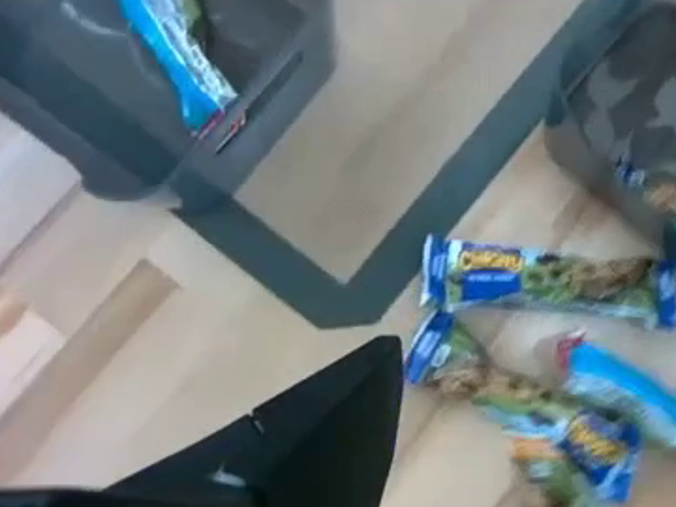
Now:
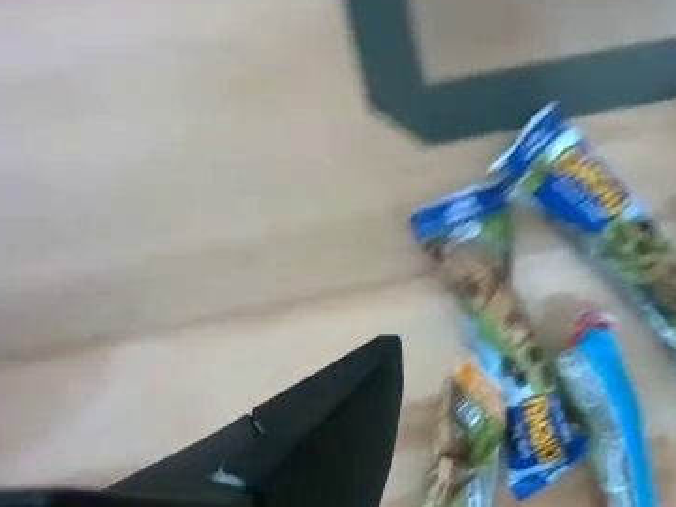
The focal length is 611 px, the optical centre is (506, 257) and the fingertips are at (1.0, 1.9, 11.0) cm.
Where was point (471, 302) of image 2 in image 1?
[478, 397]
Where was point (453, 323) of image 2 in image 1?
[482, 418]
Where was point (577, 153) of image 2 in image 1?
[467, 252]
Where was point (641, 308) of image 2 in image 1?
[591, 309]
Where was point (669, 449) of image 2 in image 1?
out of view
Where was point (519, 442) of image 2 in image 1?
[586, 461]
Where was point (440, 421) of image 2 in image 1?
[527, 494]
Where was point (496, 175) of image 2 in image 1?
[430, 304]
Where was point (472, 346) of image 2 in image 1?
[506, 424]
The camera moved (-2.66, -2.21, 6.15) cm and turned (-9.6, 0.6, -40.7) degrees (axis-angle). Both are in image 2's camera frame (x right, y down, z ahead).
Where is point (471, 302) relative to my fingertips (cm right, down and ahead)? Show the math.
In image 1: (478, 397)
Lens distortion: small
With the camera's turn undone = (478, 397) rotated by (9.6, -0.6, 40.7) degrees = (424, 248)
Disparity in y = 248 - 302 = -54 px
Pixels from centre = 248 - 257 = -9 px
Depth = (focal length * move down - pixels from centre * move ahead) / disparity = (611 * (-2.21) - (-9) * 6.15) / (-54) = (-1350.31 - (-55.35)) / (-54) = -1294.96 / (-54) = 24.0 cm
Right of the camera = (x - centre x) * depth / focal length = (471 - 506) * 24.0 / 611 = -1.4 cm
Down from the camera = (y - centre y) * depth / focal length = (302 - 257) * 24.0 / 611 = 1.8 cm
Offset = (right, down, depth) - fingertips = (-1.4, 1.8, 24.0) - (1.0, 1.9, 11.0) = (-2.4, -0.1, 13.0) cm
Would closing now pinch that exact spot? no
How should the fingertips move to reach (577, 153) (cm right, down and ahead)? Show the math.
In image 1: (467, 252)
Lens distortion: small
With the camera's turn undone = (467, 252) rotated by (9.6, -0.6, 40.7) degrees = (509, 130)
Disparity in x = 509 - 577 = -68 px
Pixels from centre = 509 - 506 = 3 px
Depth = (focal length * move right - pixels from centre * move ahead) / disparity = (611 * (-2.66) - 3 * 6.15) / (-68) = (-1625.26 - 18.45) / (-68) = -1643.71 / (-68) = 24.2 cm
Right of the camera = (x - centre x) * depth / focal length = (577 - 506) * 24.2 / 611 = 2.8 cm
Down from the camera = (y - centre y) * depth / focal length = (153 - 257) * 24.2 / 611 = -4.1 cm
Offset = (right, down, depth) - fingertips = (2.8, -4.1, 24.2) - (1.0, 1.9, 11.0) = (1.8, -6.0, 13.2) cm
Would closing now pinch that exact spot? no
